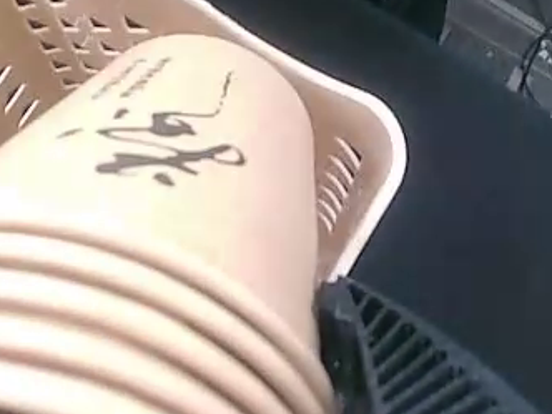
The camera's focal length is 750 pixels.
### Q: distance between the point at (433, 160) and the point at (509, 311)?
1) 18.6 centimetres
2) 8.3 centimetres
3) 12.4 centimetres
2)

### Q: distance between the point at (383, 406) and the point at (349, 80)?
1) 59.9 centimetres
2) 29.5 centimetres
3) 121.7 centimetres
2)

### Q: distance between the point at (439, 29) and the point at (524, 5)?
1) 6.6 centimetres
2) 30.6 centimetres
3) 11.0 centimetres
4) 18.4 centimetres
2)

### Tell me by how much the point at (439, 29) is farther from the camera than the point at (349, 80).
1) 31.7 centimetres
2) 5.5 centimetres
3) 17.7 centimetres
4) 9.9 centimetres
1)

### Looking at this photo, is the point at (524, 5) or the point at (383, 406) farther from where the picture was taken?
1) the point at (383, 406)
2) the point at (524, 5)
2)

